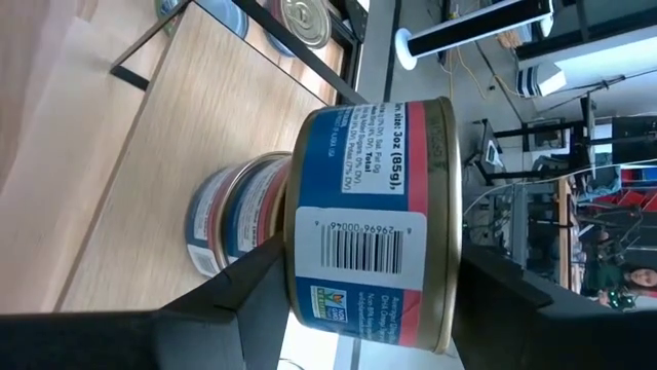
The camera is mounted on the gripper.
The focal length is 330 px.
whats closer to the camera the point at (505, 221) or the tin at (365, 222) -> tin at (365, 222)
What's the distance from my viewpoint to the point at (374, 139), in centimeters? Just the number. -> 8.6
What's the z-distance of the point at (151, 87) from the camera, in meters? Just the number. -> 0.175
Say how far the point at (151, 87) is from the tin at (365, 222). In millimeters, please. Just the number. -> 154
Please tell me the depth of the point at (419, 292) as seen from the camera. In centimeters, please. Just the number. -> 7.9
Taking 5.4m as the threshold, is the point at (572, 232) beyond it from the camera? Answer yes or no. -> no
